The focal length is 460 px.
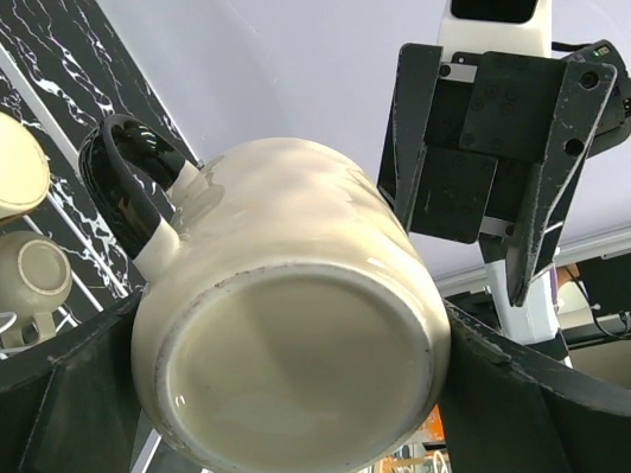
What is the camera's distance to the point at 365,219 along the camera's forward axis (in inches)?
4.55

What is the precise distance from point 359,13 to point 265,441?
63.4cm

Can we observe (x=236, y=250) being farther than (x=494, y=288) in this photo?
No

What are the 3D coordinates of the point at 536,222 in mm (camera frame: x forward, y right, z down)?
(196, 93, -6)

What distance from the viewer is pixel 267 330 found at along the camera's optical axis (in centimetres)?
10.4

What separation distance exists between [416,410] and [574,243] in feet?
2.57

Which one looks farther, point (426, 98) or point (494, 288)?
point (494, 288)

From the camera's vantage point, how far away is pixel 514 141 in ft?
0.79

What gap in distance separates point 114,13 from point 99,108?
17.7 centimetres

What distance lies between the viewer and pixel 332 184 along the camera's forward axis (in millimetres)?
129

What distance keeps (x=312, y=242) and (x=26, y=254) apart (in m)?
0.27

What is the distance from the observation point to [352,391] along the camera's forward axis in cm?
11.2

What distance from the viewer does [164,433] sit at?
0.11 m

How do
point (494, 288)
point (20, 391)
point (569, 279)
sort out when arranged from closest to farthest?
point (20, 391)
point (494, 288)
point (569, 279)

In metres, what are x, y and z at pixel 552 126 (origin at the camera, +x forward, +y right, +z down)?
(0.218, 0.110, -0.051)

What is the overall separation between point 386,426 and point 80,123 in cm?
49.2

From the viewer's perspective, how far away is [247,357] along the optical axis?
0.11 metres

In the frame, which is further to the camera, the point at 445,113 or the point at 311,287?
the point at 445,113

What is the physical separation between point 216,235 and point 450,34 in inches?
8.02

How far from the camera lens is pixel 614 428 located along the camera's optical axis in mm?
60

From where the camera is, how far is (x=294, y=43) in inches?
26.10

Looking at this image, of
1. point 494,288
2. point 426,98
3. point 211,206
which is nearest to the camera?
point 211,206

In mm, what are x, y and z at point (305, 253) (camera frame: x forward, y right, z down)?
(98, -2, 4)
